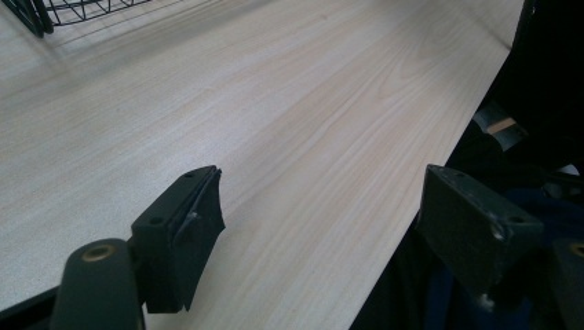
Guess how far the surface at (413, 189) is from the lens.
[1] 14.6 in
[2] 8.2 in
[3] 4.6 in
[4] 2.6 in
2

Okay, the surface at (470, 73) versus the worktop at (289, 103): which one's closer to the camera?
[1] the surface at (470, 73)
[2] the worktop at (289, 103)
2

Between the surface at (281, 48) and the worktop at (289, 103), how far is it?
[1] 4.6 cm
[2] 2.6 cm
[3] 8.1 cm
1

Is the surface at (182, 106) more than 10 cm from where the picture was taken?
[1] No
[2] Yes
2

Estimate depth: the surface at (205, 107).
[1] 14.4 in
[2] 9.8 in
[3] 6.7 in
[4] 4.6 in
3

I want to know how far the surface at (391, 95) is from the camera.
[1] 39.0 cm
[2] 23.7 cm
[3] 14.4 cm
2

